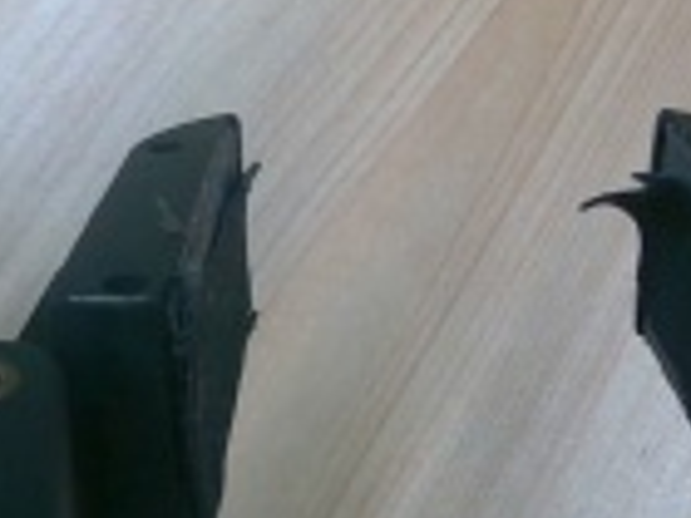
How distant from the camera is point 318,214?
0.179 m

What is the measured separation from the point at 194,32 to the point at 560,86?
6.5 centimetres

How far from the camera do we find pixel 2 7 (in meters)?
0.187

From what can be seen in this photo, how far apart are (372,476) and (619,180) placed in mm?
66

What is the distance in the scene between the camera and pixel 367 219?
0.179m

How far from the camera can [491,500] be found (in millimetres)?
166

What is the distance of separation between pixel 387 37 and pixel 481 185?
3.2 cm

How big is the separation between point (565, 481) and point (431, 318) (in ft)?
0.108

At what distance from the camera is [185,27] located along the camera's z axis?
188 mm

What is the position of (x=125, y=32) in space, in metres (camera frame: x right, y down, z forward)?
(-0.038, -0.040, 0.187)

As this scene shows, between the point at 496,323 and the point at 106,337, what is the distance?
104 mm

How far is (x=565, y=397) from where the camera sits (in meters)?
0.171

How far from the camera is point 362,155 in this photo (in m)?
0.182

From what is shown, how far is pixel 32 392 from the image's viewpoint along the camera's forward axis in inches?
2.93

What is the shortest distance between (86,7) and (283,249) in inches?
2.22

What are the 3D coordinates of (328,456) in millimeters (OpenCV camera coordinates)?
(-3, 30, 167)

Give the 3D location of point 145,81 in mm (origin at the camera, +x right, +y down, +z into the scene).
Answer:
(-34, -31, 184)

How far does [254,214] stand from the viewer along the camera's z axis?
178 millimetres

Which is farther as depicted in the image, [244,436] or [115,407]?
[244,436]
